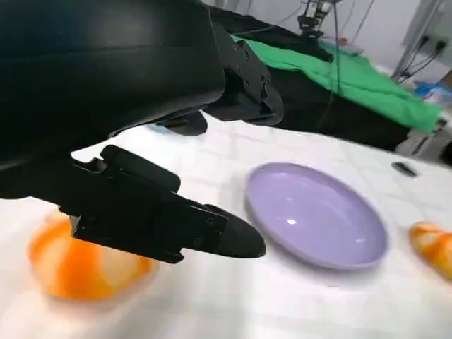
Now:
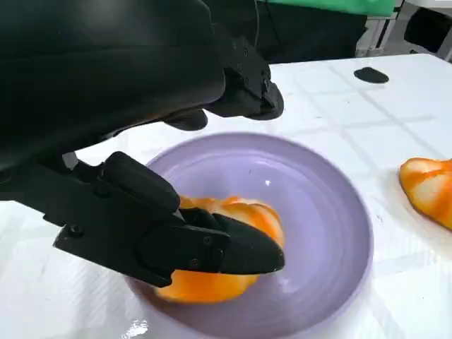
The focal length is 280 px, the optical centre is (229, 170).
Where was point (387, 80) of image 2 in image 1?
[416, 175]
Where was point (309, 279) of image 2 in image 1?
[344, 257]
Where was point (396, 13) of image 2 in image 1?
[433, 134]
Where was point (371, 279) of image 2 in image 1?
[381, 273]
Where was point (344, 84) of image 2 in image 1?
[383, 168]
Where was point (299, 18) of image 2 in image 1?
[359, 114]
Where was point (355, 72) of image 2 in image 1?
[392, 163]
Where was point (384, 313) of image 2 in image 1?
[385, 290]
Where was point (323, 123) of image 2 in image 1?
[364, 186]
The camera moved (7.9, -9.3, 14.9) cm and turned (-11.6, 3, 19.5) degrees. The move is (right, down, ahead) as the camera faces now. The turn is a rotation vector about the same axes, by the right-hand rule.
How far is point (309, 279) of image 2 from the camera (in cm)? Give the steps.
In image 1: (344, 257)
Lens distortion: small
With the camera's turn undone = (344, 257) rotated by (11.6, -3, -19.5) degrees = (337, 159)
Shift in y = 159 − 279 = -120 px
Pixels from centre = 159 − 170 = -11 px
Depth = (focal length × move down − pixels from centre × move ahead) ÷ shift = (280 × (-9.3) − (-11) × 14.9) ÷ (-120) = (-2604 − (-163.9)) ÷ (-120) = -2440.1 ÷ (-120) = 20.3 cm
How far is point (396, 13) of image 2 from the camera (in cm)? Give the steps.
In image 1: (433, 134)
Lens distortion: small
With the camera's turn undone = (433, 134) rotated by (11.6, -3, -19.5) degrees = (391, 10)
Shift in x = 391 − 396 = -5 px, too small to triangulate
Depth by eye ≈ 66.9 cm
